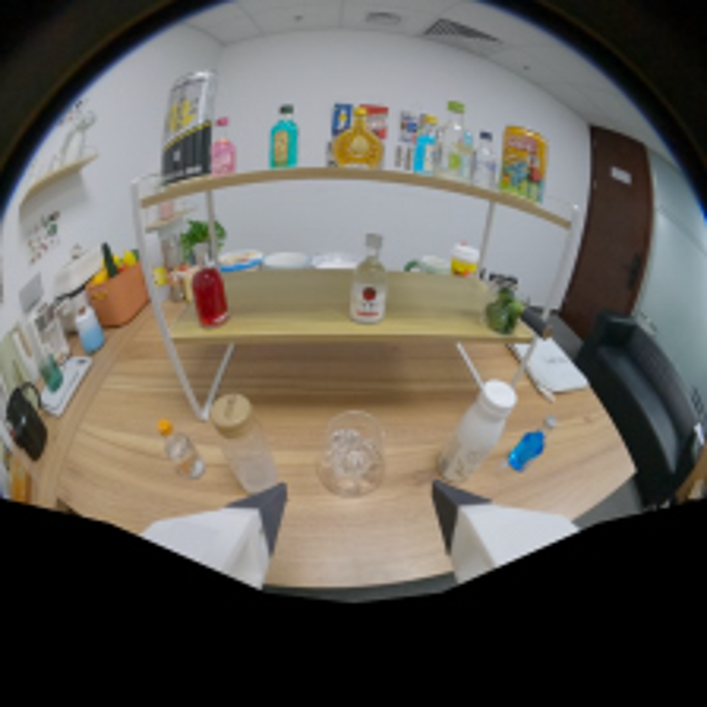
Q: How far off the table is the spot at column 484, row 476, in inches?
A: about 0.0 in
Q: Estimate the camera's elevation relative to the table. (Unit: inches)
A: about 12.7 in
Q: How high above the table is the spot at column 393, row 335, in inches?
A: about 6.2 in
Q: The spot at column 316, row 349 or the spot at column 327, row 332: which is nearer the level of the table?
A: the spot at column 316, row 349
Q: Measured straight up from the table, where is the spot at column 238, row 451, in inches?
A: about 4.3 in
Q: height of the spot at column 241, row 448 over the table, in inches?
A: about 4.4 in
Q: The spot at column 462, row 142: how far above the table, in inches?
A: about 14.8 in
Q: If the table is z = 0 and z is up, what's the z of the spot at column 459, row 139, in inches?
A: about 14.9 in
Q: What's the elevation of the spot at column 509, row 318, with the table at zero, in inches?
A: about 7.3 in
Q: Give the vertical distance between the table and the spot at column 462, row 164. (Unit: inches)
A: about 13.8 in
